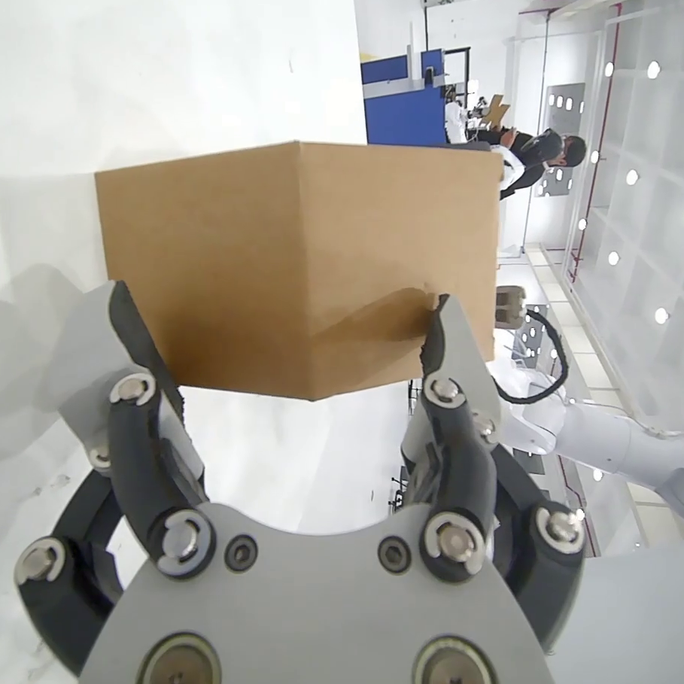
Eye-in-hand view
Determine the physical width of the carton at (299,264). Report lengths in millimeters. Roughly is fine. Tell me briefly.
The physical width of the carton at (299,264) comes out to 76 millimetres.
